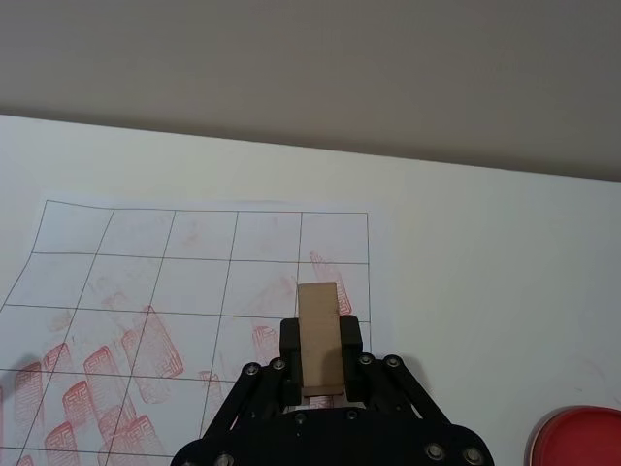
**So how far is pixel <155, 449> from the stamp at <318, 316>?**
3.6 inches.

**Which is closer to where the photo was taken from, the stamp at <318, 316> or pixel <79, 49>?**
The stamp at <318, 316>.

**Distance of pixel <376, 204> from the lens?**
8.1 inches.

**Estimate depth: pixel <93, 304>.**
7.5 inches.

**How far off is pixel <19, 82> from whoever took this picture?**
10.0 inches.

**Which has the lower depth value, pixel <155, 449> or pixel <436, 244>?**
Pixel <155, 449>.

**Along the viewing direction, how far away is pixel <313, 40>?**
7.7 inches.

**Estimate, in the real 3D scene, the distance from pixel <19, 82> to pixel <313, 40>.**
8.0 inches.

